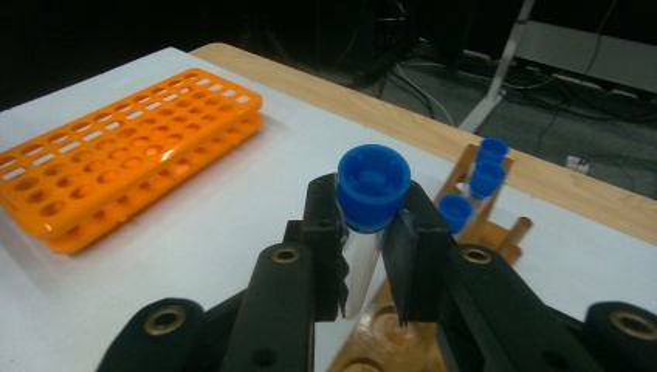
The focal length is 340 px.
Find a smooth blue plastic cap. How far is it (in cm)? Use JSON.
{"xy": [487, 179], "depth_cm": 18.2}
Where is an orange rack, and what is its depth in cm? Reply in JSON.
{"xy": [87, 172], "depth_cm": 28.9}
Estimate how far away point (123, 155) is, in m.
0.310
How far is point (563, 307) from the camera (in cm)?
26.0
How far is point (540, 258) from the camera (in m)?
0.291
